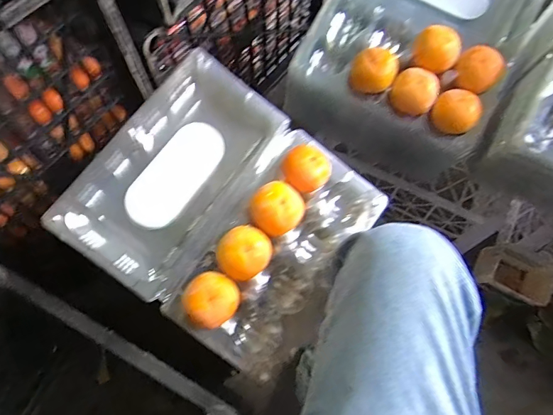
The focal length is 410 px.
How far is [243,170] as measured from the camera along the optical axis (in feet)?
1.57

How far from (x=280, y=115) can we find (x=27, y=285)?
1.156 feet

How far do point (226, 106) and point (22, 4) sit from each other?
0.725 feet

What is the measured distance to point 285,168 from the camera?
46.1 centimetres

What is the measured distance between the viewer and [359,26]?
56.7cm

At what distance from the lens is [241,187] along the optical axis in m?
0.48

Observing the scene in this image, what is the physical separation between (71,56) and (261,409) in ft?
1.91

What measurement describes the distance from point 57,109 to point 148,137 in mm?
132

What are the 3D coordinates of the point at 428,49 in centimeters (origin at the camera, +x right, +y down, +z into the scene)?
(18.7, -19.6, 51.3)

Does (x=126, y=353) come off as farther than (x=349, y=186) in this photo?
No

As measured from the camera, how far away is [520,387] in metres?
0.68

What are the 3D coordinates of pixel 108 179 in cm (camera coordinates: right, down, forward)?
(-18.8, -3.1, 44.6)

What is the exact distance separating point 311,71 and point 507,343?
55.4 centimetres

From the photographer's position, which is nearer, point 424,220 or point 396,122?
point 396,122

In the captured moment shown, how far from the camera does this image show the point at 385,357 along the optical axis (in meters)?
0.35

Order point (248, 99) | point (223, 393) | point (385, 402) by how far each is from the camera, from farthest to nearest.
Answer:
point (223, 393) > point (248, 99) > point (385, 402)

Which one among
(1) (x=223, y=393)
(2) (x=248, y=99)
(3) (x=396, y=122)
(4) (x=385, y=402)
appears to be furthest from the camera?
(1) (x=223, y=393)

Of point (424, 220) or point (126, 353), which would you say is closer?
point (126, 353)

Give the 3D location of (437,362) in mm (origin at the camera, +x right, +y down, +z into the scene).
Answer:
(141, 136, 364)

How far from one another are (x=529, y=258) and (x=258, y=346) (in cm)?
48.3

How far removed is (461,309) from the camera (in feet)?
1.29

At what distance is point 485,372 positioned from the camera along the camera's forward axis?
685 millimetres

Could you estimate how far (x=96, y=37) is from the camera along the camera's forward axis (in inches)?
19.54
